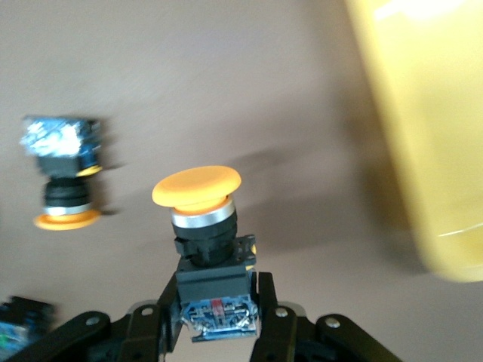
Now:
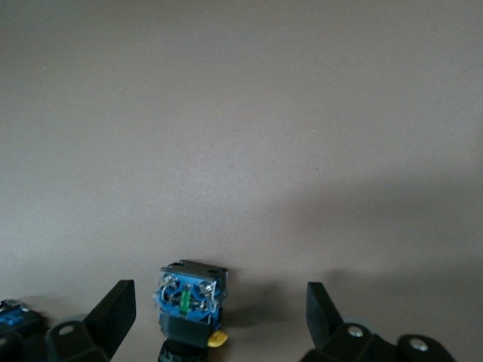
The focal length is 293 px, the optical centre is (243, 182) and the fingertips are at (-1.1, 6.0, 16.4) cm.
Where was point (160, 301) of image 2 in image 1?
[28, 146]
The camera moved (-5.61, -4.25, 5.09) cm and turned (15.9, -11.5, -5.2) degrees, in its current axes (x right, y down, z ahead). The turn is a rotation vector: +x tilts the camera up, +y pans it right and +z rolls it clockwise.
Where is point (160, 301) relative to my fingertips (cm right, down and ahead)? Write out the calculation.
In image 1: (28, 146)
Lens distortion: small
Without the rotation = (28, 146) rotated by (-15.9, 11.5, 5.2) degrees = (108, 213)
Disparity in y = 213 - 301 = -88 px
Pixels from centre = 213 - 182 = 31 px
Depth = (focal length * move down - pixels from centre * move ahead) / disparity = (293 * (-4.25) - 31 * 5.09) / (-88) = (-1245.25 - 157.79) / (-88) = -1403.04 / (-88) = 15.9 cm
Right of the camera = (x - centre x) * depth / focal length = (160 - 243) * 15.9 / 293 = -4.5 cm
Down from the camera = (y - centre y) * depth / focal length = (301 - 182) * 15.9 / 293 = 6.5 cm
Offset = (right, down, depth) - fingertips = (-4.5, 6.5, 15.9) - (-1.1, 6.0, 16.4) = (-3.4, 0.5, -0.5) cm
Would closing now pinch that exact spot? maybe
